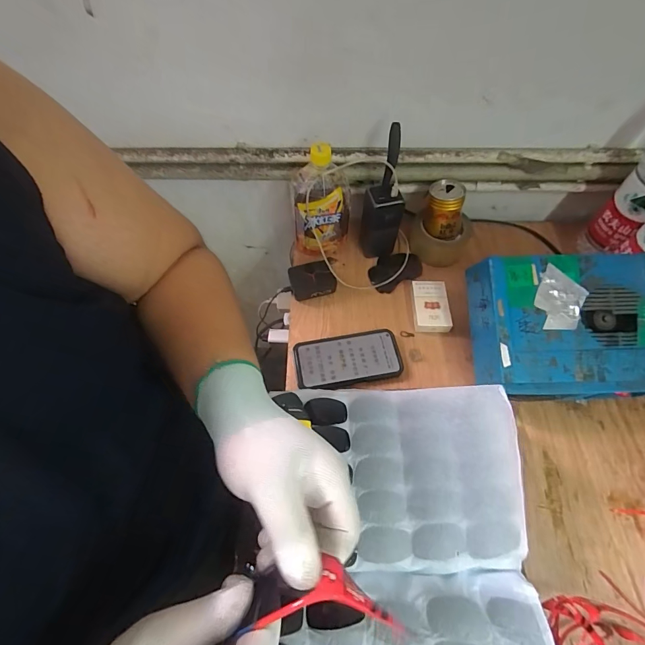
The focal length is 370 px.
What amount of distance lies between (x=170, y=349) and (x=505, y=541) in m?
0.386

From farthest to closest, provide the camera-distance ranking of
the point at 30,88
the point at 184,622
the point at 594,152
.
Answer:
the point at 594,152 → the point at 30,88 → the point at 184,622

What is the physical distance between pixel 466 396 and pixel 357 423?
0.130 metres

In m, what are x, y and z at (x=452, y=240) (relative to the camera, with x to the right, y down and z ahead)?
(0.228, -0.145, 0.654)

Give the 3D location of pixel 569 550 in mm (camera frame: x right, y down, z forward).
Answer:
(310, 286, 467)

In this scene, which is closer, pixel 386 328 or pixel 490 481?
pixel 490 481

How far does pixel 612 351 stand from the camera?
1.627 feet

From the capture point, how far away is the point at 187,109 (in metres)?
0.559

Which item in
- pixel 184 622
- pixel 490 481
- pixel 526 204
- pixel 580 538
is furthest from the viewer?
pixel 526 204

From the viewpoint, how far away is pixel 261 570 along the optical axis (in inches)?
9.26

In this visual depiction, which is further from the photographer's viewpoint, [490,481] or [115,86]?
[115,86]

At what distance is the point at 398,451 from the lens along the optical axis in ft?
1.393

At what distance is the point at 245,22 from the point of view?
45.3 cm

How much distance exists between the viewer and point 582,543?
0.470m

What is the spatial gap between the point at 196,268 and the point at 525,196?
2.091 ft

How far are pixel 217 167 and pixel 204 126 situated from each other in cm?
6.4

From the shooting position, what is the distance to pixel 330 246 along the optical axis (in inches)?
26.52

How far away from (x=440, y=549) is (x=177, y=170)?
658 mm

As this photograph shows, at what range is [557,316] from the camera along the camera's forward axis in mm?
502

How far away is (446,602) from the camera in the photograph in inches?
14.20

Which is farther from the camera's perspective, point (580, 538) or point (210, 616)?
point (580, 538)

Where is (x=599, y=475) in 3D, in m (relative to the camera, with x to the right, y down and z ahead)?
(0.379, 0.210, 0.509)

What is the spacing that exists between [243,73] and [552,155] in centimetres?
50.8
